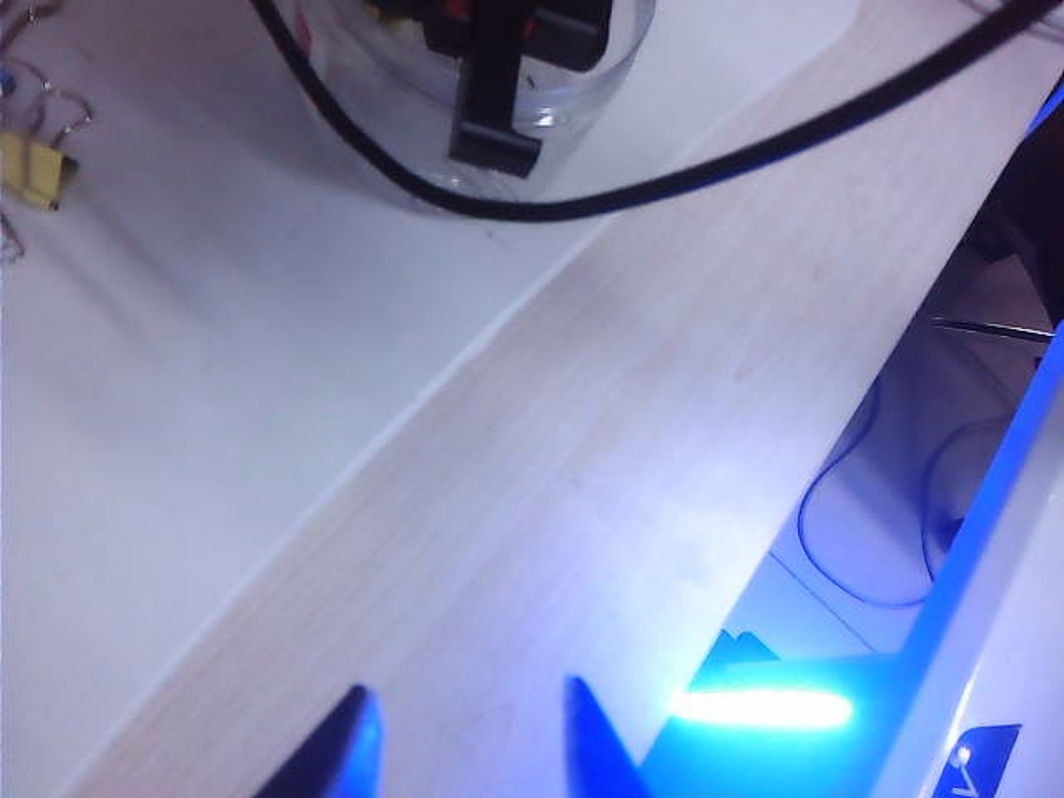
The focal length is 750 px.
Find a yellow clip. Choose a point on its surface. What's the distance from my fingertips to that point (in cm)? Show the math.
Where the fingertips would meet: at (472, 703), depth: about 9.5 cm
Yellow clip: at (39, 170), depth: about 20.5 cm
Forward = object depth - fingertip depth = 20.5 - 9.5 = 11.0 cm
Right of the fingertips: about -12.8 cm
Down from the fingertips: about -10.1 cm
Total distance = sqrt(forward^2 + right^2 + down^2) = sqrt(11.0^2 + (-12.8)^2 + (-10.1)^2) = 19.7 cm
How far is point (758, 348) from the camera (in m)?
0.36
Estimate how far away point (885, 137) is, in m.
0.43
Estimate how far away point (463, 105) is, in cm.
14.9
